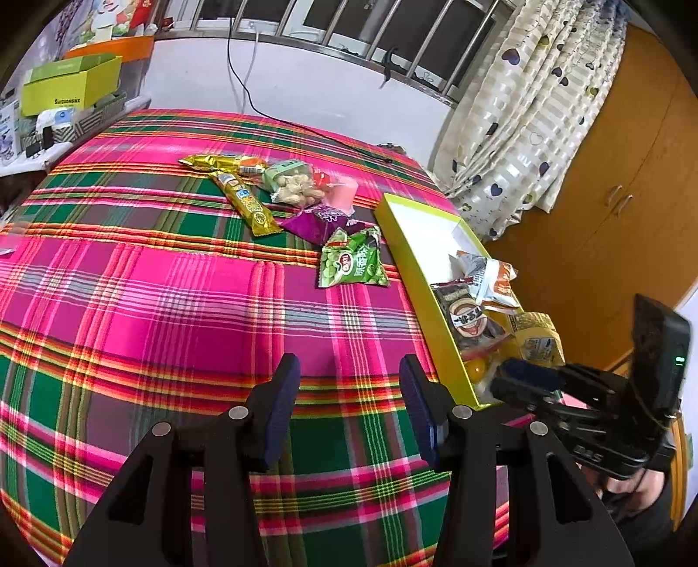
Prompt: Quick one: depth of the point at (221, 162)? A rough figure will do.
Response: 28 cm.

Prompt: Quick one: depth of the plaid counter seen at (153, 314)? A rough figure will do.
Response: 16 cm.

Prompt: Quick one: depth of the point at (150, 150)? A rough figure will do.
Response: 28 cm.

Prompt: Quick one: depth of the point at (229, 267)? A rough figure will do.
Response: 21 cm.

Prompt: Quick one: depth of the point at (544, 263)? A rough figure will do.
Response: 83 cm.

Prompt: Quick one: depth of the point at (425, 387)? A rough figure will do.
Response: 9 cm.

